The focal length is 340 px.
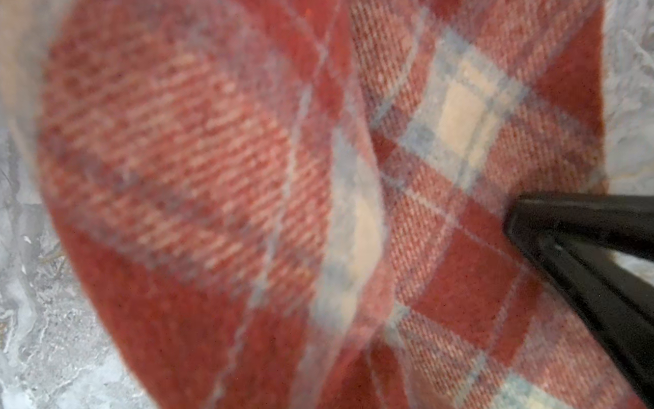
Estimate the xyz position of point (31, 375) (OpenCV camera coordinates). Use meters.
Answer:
(-0.130, 0.071, 0.128)

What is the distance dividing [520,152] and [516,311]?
65 millimetres

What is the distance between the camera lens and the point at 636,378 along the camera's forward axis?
132mm

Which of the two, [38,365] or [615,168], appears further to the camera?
[615,168]

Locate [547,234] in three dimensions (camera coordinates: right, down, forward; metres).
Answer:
(0.082, 0.011, 0.146)

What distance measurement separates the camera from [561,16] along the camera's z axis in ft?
0.489

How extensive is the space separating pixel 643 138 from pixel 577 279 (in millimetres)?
70

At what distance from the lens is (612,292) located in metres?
0.141

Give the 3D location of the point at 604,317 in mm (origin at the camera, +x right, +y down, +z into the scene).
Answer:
(96, 38, 138)

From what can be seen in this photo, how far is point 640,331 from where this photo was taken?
136 mm

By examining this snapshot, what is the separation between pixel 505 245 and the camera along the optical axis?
16.0cm

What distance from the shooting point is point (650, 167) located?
17.3cm

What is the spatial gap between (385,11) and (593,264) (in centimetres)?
11.4

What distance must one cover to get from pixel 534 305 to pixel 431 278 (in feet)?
0.174

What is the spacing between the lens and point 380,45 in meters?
0.125

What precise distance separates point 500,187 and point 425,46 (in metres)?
0.062

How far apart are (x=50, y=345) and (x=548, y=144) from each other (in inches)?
8.84

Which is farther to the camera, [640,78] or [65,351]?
[640,78]

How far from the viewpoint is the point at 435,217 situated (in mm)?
145

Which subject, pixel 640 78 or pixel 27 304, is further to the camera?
pixel 640 78

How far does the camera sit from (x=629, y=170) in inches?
6.73
